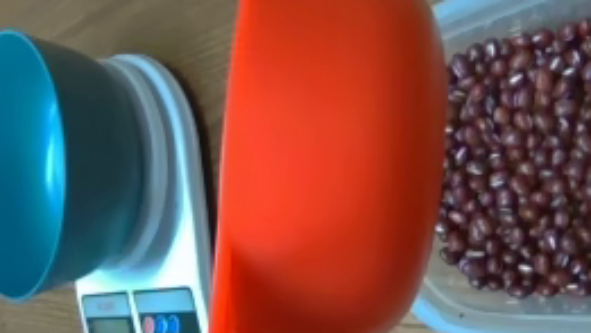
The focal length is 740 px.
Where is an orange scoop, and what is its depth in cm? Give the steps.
Location: (338, 73)
Edges: (218, 240), (425, 259)
Span in pixels = sqrt((425 - 218)^2 + (259 - 240)^2) = 208 px
Real span: about 2.6 cm
Depth = focal length * real span / span in pixels = 740 * 2.6 / 208 = 9.2 cm
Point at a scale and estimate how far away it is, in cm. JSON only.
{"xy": [143, 295], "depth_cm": 48.2}
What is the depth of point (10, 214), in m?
0.520
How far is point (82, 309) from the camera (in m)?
0.552
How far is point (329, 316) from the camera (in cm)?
9.1
